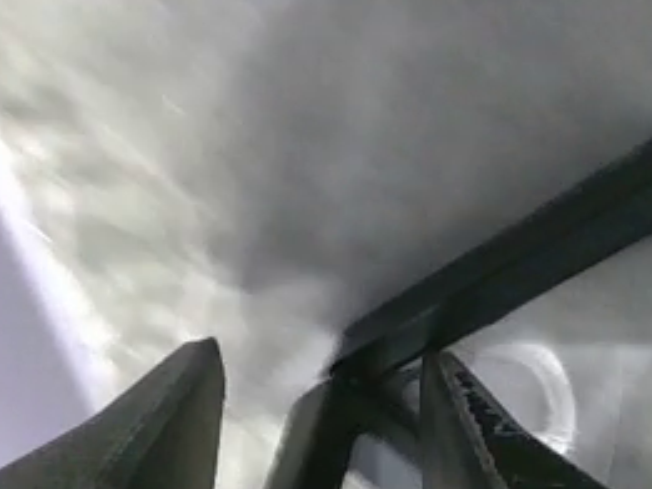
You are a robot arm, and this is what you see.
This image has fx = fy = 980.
Input: What distance is the spot at x=83, y=278 from the camera at, in centimeters? Round it. Leave out the unit.
Output: 17
Input: How far from the camera would you say the spot at x=203, y=96 is, in centimeters? Round it. Leave out the unit.
Output: 14
Input: What's the camera depth reading for the spot at x=161, y=467, in centimeters? Round it. Leave out the unit.
Output: 10
